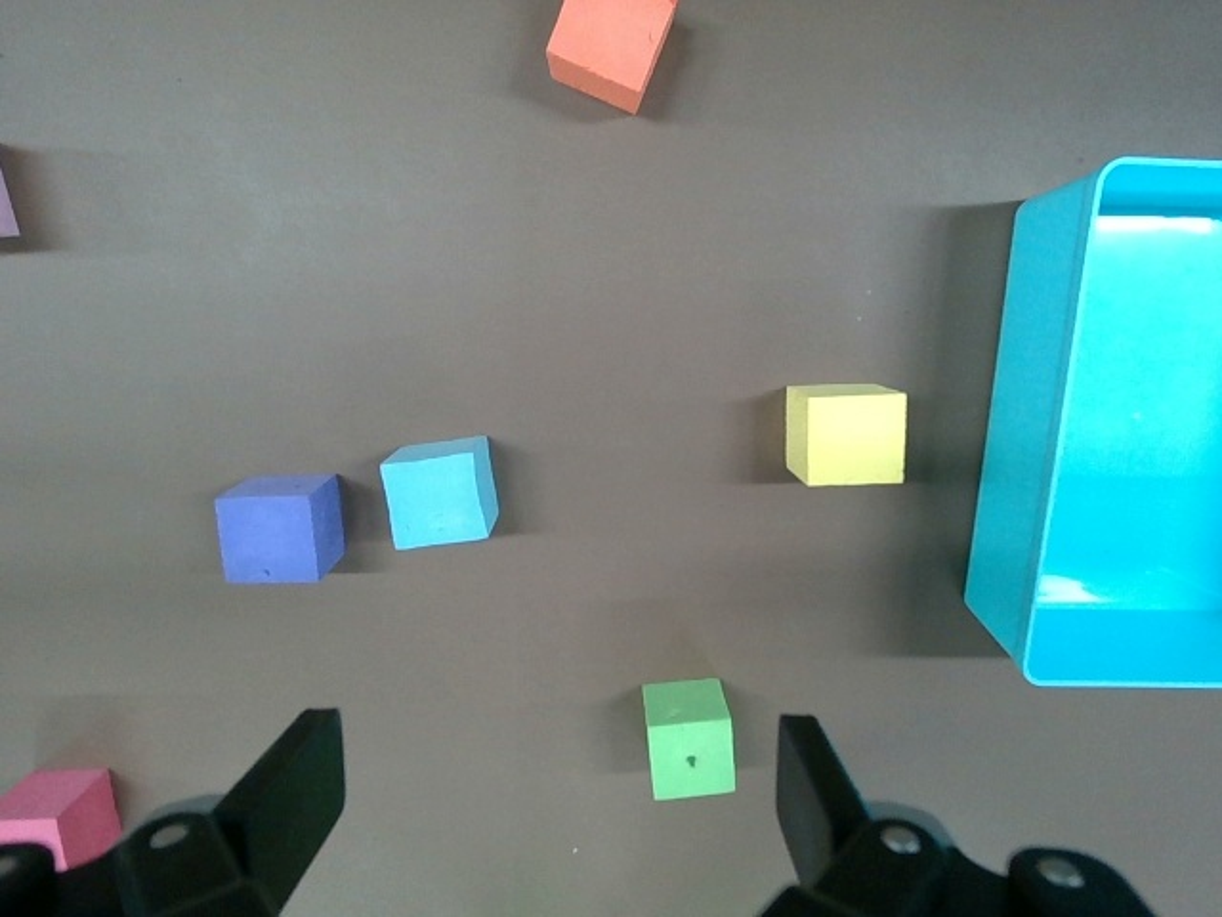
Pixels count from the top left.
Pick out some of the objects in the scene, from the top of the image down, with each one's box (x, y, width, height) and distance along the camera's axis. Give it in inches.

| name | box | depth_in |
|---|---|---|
| orange cube | [546, 0, 132, 115] | 17.0 |
| blue plastic bin | [966, 159, 256, 529] | 22.1 |
| yellow cube | [787, 384, 120, 103] | 18.6 |
| light blue cube | [380, 436, 118, 114] | 18.9 |
| purple cube | [216, 474, 130, 111] | 19.0 |
| green cube | [643, 678, 92, 122] | 20.5 |
| pink cube | [0, 770, 122, 101] | 21.0 |

